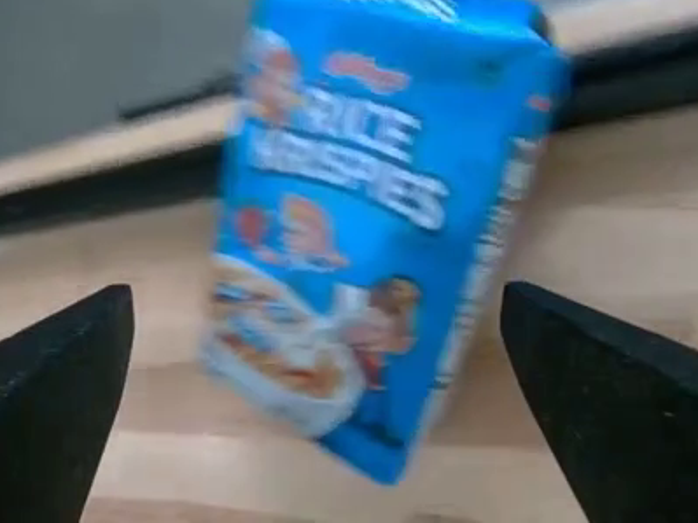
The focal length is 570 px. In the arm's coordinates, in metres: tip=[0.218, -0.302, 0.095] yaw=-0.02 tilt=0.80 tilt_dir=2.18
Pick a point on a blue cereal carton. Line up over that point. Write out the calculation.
Blue cereal carton: pixel (373, 226)
Where the gripper would land: (401, 320)
Gap right in the image ≈ -0.004 m
Gap up in the image ≈ 0.024 m
Image right, in the arm's axes = (cos(yaw), sin(yaw)) = (cos(-0.02), sin(-0.02)) = (1.000, -0.020)
Image up, in the arm's axes = (-sin(yaw), cos(yaw)) = (0.020, 1.000)
Move = gap right × image right + gap up × image up = -0.004 × (1.000, -0.020) + 0.024 × (0.020, 1.000) = (-0.004, 0.024) m
Goal = tip + move = (0.218, -0.302) + (-0.004, 0.024) = (0.214, -0.278) m
Length of the move = √((-0.004)² + 0.024²) = 0.024 m
Lined up to begin with (within 0.02 m)? 0.024 ≥ 0.02, so no
